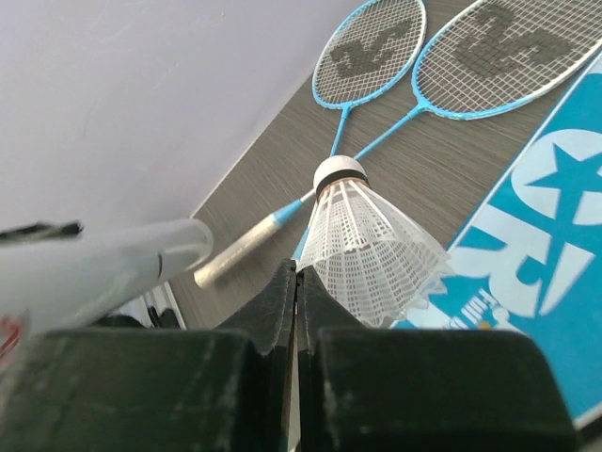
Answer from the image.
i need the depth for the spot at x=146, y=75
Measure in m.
0.612 meters or so.
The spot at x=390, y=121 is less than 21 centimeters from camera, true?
No.
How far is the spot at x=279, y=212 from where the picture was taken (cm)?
Maybe 52.9 centimeters.
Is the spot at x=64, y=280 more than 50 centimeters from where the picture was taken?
No.
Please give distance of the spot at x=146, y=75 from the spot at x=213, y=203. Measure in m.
Approximately 0.243 meters.
